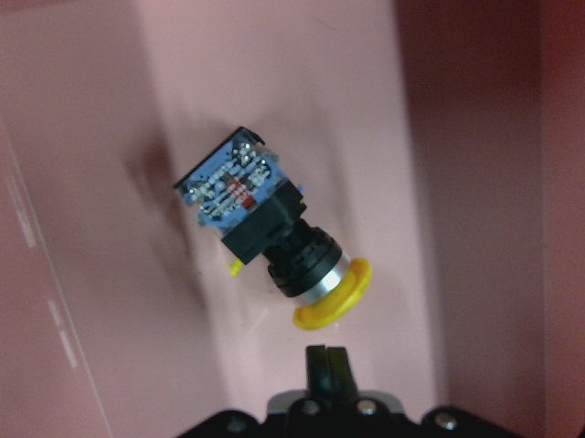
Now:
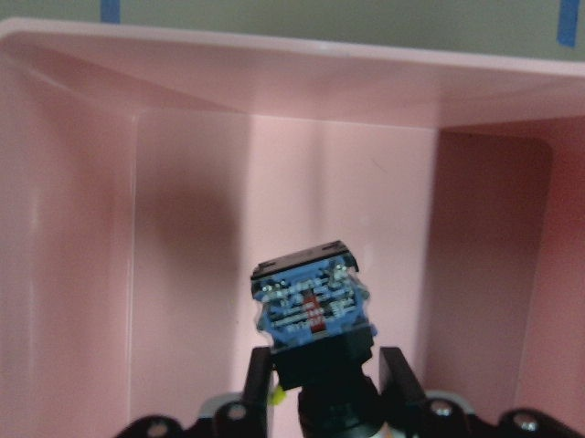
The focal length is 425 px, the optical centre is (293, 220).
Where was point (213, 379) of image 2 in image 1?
[191, 336]
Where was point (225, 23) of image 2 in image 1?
out of view
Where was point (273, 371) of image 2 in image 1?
moved
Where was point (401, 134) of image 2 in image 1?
out of view
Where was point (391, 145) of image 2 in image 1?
out of view
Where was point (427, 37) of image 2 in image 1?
out of view
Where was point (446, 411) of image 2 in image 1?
on the gripper
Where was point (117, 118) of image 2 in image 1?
out of view
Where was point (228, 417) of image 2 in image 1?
on the gripper
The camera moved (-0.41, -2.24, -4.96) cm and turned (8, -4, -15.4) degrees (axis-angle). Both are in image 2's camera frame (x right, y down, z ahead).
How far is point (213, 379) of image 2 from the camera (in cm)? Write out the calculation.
Same point in image 1: (191, 336)
Lens distortion: small
With the camera's turn undone = (191, 336) rotated by (-8, 4, 15.4) degrees = (182, 371)
Disparity in x = 182 - 213 = -31 px
Pixels from centre = 182 - 293 = -111 px
Depth = (focal length * move right - pixels from centre * move ahead) / disparity = (425 * (-0.41) - (-111) * (-4.96)) / (-31) = (-174.25 - 550.56) / (-31) = -724.81 / (-31) = 23.4 cm
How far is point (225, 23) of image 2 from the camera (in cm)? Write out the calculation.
Same point in image 1: out of view, so can't triangulate
Estimated depth ≈ 21.6 cm
